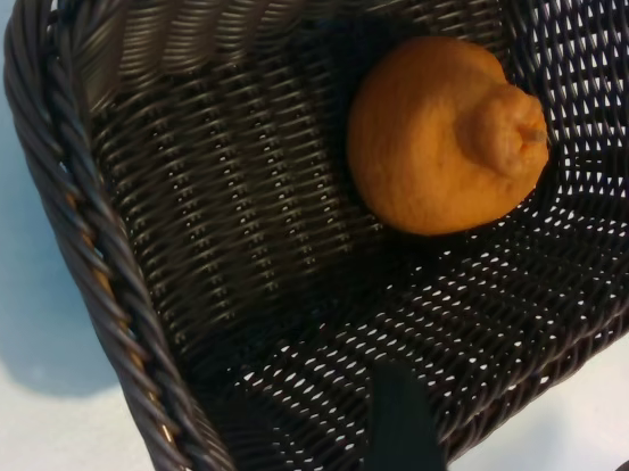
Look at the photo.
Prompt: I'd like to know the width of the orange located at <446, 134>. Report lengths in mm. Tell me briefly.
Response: Width-wise, the orange located at <446, 134> comes in at 64 mm.

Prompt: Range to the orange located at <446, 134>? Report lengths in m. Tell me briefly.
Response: The orange located at <446, 134> appears at a camera distance of 0.176 m.

